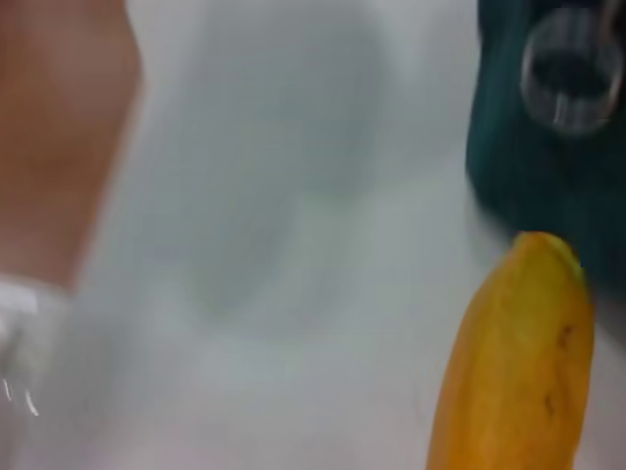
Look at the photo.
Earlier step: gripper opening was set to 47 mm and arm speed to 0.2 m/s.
Q: How far off is the spot at pixel (x=378, y=314) from the white tabletop seen at (x=279, y=354)? I need it in mm. Roughly is fine.
A: 45
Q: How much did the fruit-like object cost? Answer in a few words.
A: Can't tell from the photo.
Q: Camera-to-spot at pixel (x=378, y=314) range? I need it in mm. Roughly is fine.
A: 294
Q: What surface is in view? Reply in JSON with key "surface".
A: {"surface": "smooth, whitish surface"}
Q: Say the depth of the white tabletop seen at (x=279, y=354). I need it in mm. Roughly is fine.
A: 286
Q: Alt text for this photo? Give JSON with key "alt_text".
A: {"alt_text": "Blurry close-up of a yellow-orange fruit-like object on a whitish surface, with a dark teal item and a ring at the upper right."}
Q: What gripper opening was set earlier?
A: The gripper opening was set to 47 mm.
